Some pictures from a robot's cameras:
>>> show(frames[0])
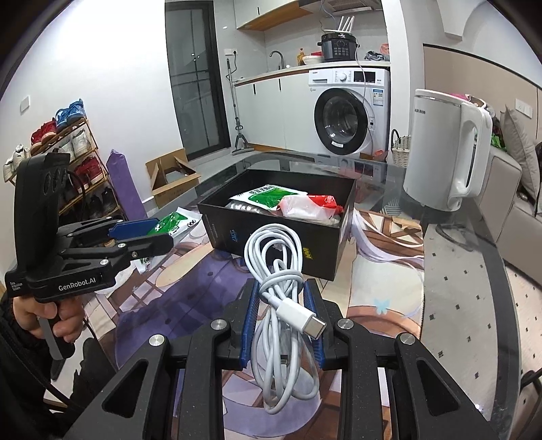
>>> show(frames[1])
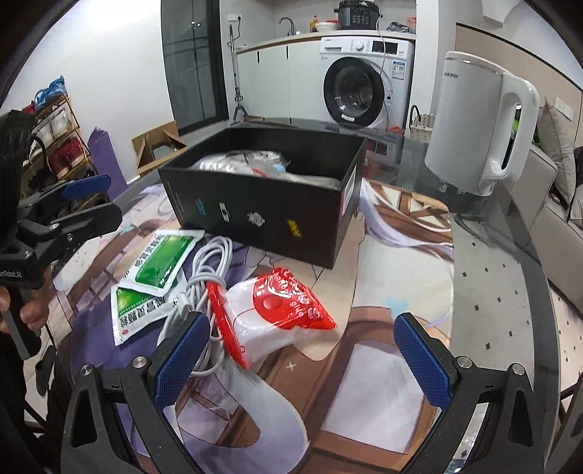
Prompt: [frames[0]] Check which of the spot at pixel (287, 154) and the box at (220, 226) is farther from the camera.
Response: the spot at pixel (287, 154)

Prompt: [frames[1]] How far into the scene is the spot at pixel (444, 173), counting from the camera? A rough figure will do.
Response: Close to 296 millimetres.

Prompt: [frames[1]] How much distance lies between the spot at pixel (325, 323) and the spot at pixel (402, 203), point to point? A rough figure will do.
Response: roughly 182 millimetres

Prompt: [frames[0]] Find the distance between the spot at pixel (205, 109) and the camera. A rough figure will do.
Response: 1930 millimetres from the camera.

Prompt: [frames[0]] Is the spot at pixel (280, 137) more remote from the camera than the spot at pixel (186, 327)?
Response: yes

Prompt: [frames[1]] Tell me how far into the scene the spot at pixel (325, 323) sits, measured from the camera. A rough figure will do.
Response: 131 millimetres or so.

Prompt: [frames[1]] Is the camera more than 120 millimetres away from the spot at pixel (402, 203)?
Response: yes

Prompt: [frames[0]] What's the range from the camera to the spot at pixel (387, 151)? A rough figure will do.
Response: Somewhere near 1080 millimetres.

